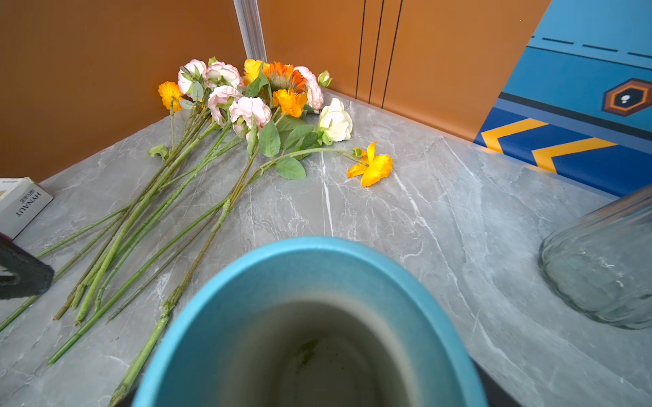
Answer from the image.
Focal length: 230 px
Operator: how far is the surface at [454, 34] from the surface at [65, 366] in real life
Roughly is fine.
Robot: 26 in
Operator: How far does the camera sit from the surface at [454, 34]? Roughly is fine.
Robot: 15 in
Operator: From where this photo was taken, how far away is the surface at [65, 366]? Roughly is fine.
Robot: 9 in
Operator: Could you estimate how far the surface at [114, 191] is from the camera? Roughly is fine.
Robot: 15 in
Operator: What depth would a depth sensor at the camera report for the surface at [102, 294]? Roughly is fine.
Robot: 11 in
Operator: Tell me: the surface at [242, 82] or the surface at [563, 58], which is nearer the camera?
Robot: The surface at [563, 58]
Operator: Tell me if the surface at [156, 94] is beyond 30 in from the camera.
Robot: No
